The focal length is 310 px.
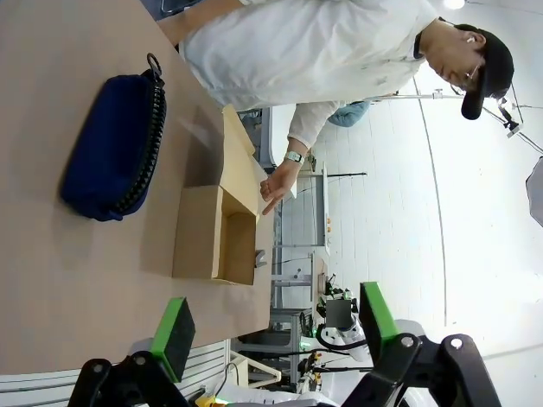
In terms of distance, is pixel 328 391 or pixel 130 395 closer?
pixel 130 395

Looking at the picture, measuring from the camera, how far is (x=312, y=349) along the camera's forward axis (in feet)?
8.016

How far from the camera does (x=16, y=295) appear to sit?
0.811ft

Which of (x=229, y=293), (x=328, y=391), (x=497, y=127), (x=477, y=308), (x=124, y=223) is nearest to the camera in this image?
(x=124, y=223)

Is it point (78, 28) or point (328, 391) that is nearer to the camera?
point (78, 28)

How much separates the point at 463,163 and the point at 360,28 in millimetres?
4332

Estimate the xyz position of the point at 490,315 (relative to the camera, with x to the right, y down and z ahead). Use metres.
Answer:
(3.006, 1.527, 3.365)

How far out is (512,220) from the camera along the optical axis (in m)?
3.573

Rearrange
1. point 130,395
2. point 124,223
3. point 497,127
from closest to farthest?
point 130,395 → point 124,223 → point 497,127

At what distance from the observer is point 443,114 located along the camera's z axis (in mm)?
4316

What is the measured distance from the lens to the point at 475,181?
154.51 inches

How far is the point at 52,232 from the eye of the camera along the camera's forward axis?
1.013ft

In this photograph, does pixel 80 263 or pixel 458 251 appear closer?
pixel 80 263

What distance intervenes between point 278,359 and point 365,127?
3.590 metres

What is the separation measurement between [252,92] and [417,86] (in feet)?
14.555

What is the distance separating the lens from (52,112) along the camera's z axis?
30.5cm

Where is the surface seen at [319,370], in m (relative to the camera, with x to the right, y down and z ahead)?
(0.466, 1.615, 2.726)

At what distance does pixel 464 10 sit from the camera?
3.844 meters

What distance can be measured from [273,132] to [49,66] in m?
1.147

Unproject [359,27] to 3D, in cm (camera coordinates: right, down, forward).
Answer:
(20.0, -40.4, 62.1)

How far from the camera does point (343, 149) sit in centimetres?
465.5

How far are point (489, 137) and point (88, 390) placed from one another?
17.419 feet

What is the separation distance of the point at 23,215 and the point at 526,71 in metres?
5.576
